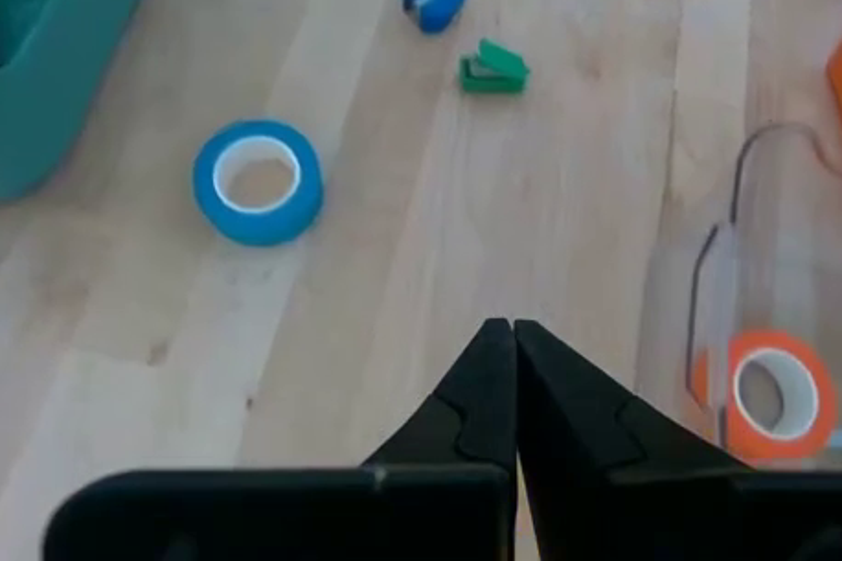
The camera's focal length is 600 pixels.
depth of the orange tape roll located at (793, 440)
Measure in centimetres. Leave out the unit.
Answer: 27.8
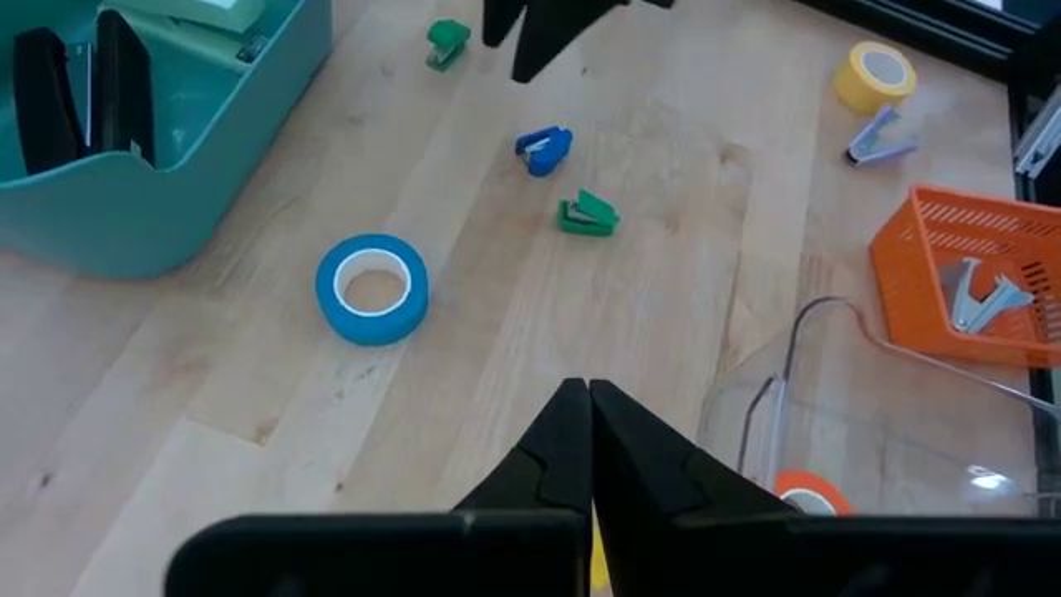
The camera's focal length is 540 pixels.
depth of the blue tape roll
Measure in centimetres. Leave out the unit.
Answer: 31.0
